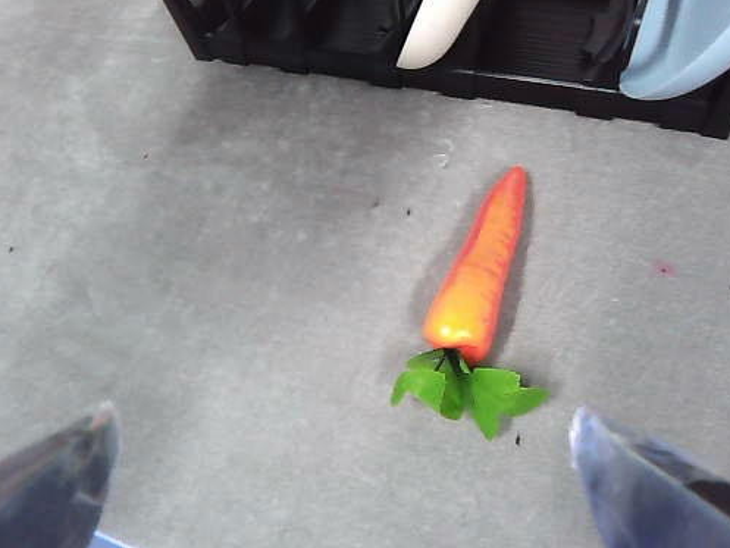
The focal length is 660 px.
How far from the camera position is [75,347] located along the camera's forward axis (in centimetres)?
44.0

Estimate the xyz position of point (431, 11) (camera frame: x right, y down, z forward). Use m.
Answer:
(0.036, -0.143, 0.369)

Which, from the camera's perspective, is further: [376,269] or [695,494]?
[376,269]

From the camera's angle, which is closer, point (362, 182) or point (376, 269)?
point (376, 269)

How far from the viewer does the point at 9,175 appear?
20.61 inches

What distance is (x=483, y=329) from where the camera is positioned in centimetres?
36.2

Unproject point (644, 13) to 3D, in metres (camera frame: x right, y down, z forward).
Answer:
(0.179, -0.167, 0.439)

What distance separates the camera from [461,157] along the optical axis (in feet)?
1.48

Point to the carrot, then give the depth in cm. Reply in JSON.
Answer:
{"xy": [479, 265], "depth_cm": 38.0}

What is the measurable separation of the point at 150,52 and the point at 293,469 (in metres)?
0.37

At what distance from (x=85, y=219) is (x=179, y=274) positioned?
0.10 meters

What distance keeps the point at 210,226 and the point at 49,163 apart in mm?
161

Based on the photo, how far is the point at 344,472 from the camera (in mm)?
371

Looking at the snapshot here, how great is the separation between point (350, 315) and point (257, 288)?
0.07 m

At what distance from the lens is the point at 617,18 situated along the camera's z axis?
45.1cm

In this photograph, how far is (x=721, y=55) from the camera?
33.0 centimetres

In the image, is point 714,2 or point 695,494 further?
point 714,2

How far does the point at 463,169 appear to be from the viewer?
0.45m
